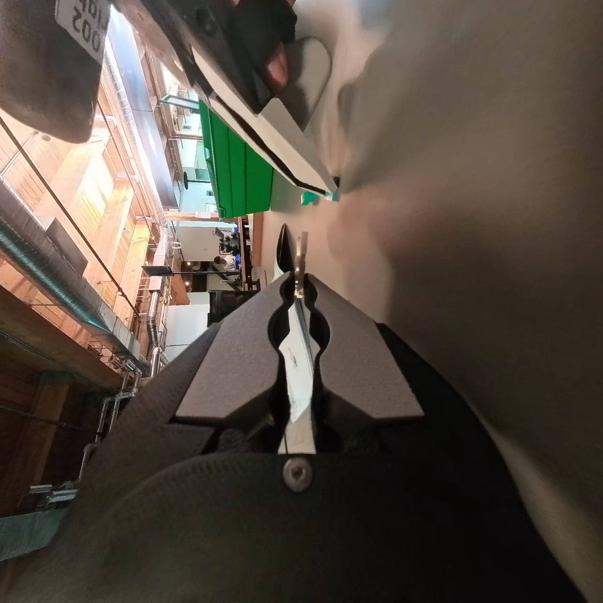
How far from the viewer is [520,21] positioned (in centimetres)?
6.2

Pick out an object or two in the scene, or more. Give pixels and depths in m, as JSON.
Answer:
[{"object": "white half-round studded plate", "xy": [301, 251], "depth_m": 0.123}, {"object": "green bin", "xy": [241, 169], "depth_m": 0.427}]

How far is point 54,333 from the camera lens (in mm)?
3005

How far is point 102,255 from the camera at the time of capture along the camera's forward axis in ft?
15.376

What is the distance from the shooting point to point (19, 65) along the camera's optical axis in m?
0.120

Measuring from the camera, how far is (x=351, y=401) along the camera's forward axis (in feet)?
0.222

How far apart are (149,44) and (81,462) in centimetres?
548.9

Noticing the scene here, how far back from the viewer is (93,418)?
423.4 cm

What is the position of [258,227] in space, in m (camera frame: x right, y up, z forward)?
(-0.124, 0.211, 0.721)

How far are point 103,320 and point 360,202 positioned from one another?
174.03 inches

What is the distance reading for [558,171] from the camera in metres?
0.056

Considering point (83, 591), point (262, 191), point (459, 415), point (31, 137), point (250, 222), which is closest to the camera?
point (83, 591)

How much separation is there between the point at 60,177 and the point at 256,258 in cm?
503.6

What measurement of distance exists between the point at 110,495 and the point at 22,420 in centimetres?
486.0

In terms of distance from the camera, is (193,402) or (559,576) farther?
(193,402)

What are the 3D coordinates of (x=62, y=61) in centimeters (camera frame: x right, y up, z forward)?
(-12.0, 12.1, 12.7)

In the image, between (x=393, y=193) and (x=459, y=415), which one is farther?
(x=393, y=193)

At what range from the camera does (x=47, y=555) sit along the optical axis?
3001 mm
